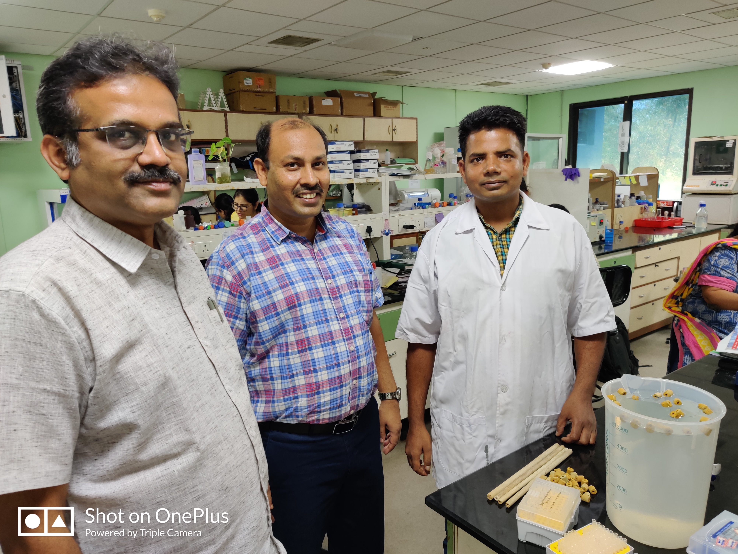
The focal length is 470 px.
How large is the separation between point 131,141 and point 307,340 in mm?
683

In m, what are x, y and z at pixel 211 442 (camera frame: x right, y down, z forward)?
(-0.28, 0.30, 0.85)

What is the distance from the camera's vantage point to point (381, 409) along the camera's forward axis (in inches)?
60.2

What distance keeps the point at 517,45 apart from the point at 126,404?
5.12 metres

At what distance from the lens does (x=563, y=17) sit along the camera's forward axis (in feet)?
12.8

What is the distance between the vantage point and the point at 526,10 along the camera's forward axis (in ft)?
12.1

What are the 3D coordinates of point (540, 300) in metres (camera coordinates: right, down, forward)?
(0.50, 0.07, 1.37)

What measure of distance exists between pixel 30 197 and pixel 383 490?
4613mm

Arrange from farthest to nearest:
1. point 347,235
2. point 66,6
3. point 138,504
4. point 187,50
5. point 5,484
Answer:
point 187,50 > point 66,6 > point 347,235 > point 138,504 > point 5,484

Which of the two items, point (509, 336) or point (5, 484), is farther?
point (509, 336)

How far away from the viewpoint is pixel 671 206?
5.85 metres

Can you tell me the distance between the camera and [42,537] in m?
0.67

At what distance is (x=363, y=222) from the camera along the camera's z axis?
3465 millimetres

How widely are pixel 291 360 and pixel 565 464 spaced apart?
713mm

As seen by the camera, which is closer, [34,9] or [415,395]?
[415,395]

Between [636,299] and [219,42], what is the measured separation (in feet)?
14.3

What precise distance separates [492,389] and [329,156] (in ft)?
7.76

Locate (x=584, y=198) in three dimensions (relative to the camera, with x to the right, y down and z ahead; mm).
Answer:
(1824, -664, 4008)

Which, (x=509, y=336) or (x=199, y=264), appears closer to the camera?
(x=199, y=264)

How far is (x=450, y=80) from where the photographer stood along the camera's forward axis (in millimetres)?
6727

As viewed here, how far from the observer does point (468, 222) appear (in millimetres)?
1499

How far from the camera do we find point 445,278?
145 cm

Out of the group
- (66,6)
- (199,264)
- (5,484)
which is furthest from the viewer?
(66,6)
